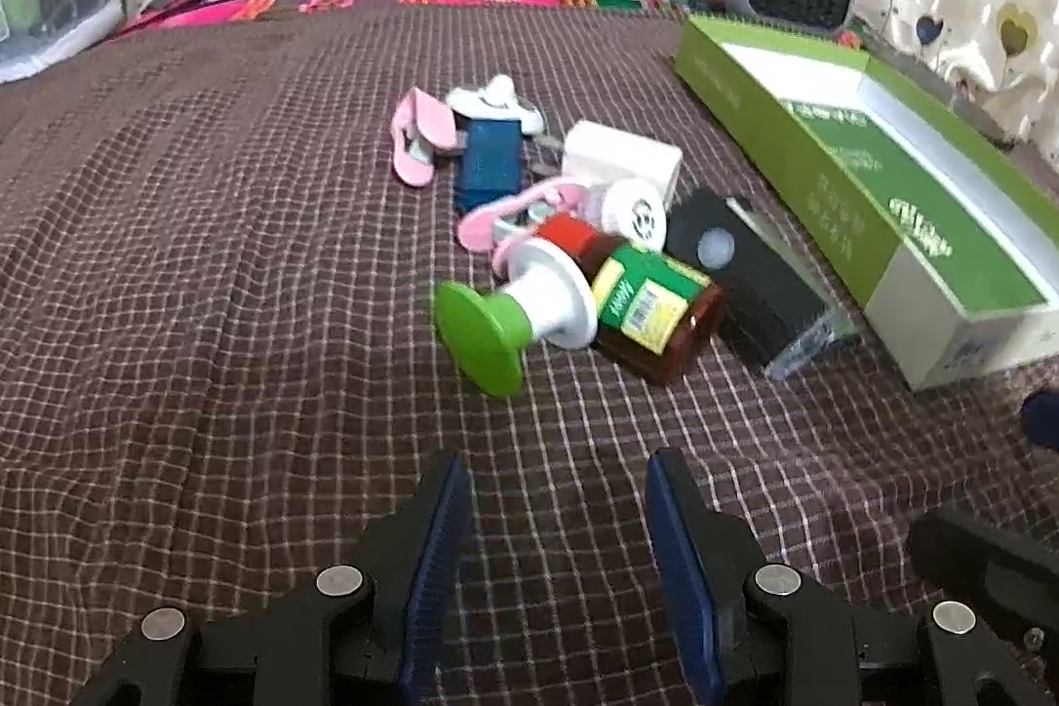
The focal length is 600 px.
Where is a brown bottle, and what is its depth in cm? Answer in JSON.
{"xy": [658, 310], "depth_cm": 15.2}
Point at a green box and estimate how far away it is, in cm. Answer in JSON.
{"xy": [967, 270], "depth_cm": 22.3}
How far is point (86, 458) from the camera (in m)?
0.123
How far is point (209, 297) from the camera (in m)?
0.169
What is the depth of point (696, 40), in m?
0.296
